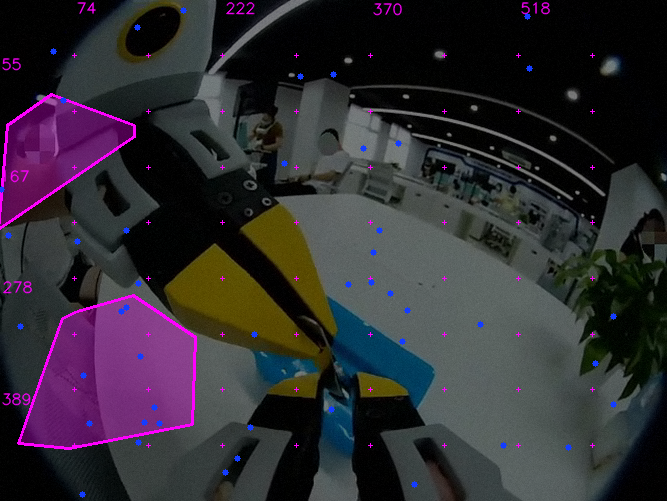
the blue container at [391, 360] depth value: 233 millimeters
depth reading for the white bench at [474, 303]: 435 millimeters
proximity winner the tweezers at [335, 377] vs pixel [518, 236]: the tweezers at [335, 377]
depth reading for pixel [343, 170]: 2273 millimeters
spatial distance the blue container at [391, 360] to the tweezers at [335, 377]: 170 millimeters
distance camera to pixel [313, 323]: 71 millimeters
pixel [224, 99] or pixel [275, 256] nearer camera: pixel [275, 256]
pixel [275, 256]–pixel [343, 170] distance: 2442 millimeters
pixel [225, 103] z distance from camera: 2985 millimeters
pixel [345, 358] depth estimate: 259 millimeters
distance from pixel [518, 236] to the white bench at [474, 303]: 2274 millimeters
